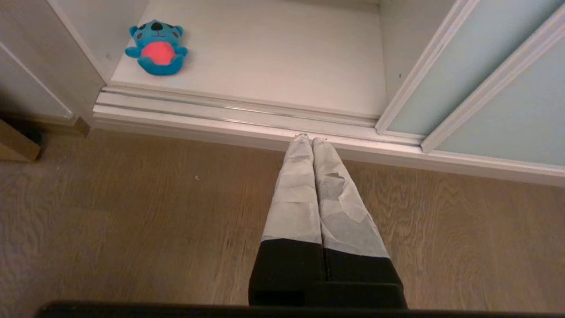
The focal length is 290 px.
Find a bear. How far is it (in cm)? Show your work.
Position in the image: (160, 53)
Edge pixels: (150, 74), (163, 22)
Apparent size = √((163 − 150)² + (74 − 22)²) = 54 px
Physical size ≈ 14.0 cm
Depth = focal length × physical size / apparent size = 290 × 14.0 / 54 = 75.2 cm
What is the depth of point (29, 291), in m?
0.586
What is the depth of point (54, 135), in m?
0.735
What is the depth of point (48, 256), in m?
0.615
